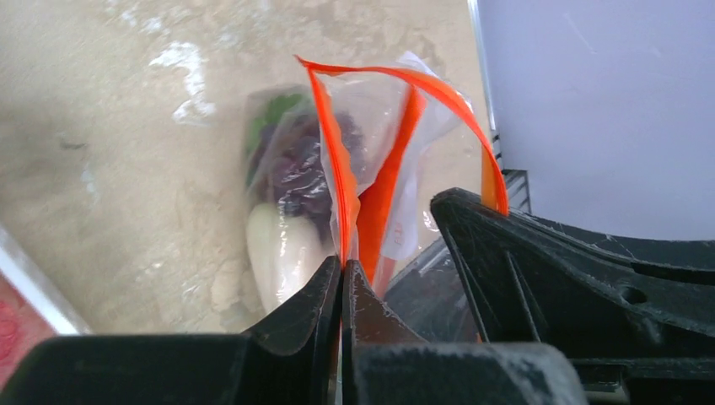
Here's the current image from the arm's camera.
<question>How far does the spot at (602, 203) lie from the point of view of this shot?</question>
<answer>518 millimetres.</answer>
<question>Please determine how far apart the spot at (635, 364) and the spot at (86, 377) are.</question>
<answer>171 millimetres.</answer>
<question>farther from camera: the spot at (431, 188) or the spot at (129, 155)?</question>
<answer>The spot at (431, 188).</answer>
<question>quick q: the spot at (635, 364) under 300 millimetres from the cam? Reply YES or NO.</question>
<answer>YES.</answer>
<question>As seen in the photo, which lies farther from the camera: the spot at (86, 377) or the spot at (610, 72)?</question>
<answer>The spot at (610, 72).</answer>
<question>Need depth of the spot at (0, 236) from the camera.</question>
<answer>204 millimetres.</answer>
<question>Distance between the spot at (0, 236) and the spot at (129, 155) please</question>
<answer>79 millimetres.</answer>
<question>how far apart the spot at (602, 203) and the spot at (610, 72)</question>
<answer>185 millimetres.</answer>
